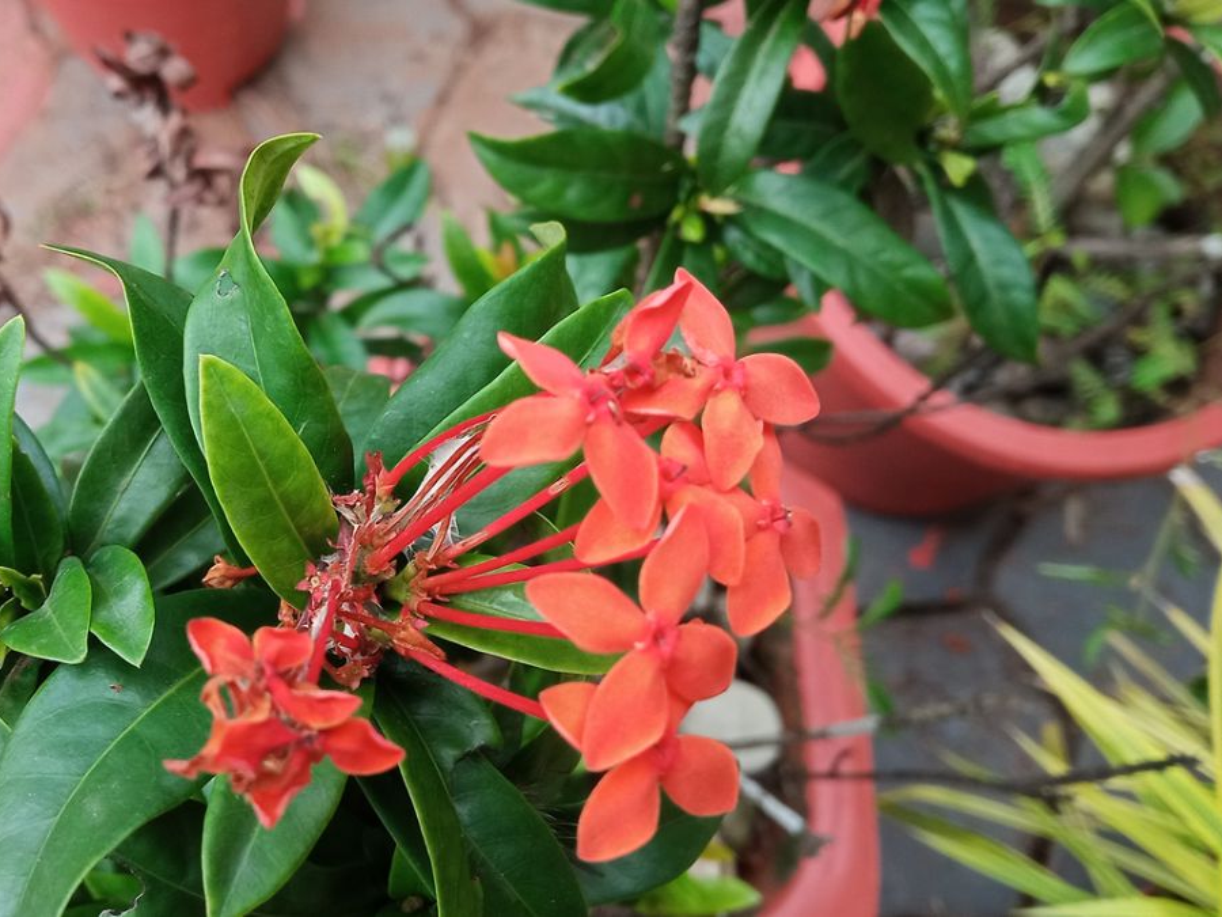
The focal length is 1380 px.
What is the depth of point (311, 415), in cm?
31.1
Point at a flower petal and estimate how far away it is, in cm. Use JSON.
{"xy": [587, 610], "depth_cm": 24.5}
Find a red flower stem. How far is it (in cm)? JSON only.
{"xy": [539, 571], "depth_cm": 27.7}
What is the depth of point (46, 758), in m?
0.28
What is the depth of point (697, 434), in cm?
27.0
